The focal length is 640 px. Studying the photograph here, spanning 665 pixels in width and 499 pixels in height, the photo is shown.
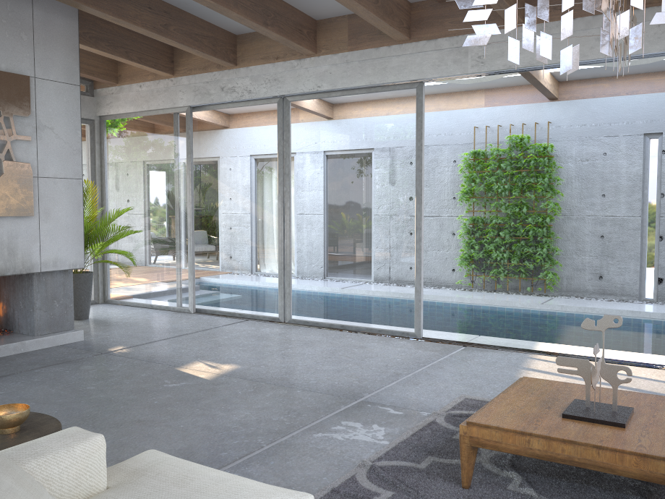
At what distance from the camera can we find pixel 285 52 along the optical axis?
747 cm

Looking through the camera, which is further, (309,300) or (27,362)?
(309,300)

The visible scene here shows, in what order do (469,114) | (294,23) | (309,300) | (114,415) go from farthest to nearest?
(469,114) > (309,300) > (294,23) > (114,415)

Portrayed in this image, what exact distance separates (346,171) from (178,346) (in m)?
2.65

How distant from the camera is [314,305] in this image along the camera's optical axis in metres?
7.64

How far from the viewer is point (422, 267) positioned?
6.86 meters

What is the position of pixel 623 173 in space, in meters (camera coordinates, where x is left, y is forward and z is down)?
(-4.35, 9.50, -1.13)

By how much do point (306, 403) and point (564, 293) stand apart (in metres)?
6.65

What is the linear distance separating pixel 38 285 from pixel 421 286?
13.0 feet

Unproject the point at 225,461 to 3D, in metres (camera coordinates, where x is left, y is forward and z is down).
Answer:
(0.60, 3.59, 1.18)

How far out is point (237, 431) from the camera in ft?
13.4

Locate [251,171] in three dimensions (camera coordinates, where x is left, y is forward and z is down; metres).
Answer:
(1.02, 8.05, -0.98)

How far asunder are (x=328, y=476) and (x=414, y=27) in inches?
189

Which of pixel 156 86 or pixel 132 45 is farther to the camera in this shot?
pixel 156 86

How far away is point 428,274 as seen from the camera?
1132cm

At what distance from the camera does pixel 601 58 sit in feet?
18.5

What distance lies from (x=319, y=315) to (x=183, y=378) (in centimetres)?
253

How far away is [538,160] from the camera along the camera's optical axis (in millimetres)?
9908

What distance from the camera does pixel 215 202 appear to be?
27.6ft

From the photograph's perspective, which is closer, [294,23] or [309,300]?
[294,23]

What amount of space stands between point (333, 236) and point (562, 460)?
477 cm

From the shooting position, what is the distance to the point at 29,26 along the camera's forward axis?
6261 millimetres

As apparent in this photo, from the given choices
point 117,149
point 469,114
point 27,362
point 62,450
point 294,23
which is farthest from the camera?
point 469,114
